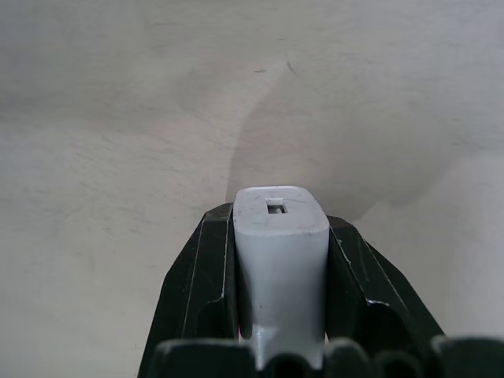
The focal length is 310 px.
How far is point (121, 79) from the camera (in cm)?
8.7
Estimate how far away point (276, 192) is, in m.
0.083
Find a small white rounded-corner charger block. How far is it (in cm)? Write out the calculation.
Pixel: (280, 222)
Endpoints: (243, 277), (324, 277)
Size in pixels = 324 − 243 = 81 px
Physical size ≈ 1.9 cm
Depth = focal length × physical size ÷ size in pixels = 310 × 1.9 ÷ 81 = 7.3 cm
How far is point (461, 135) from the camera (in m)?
0.089
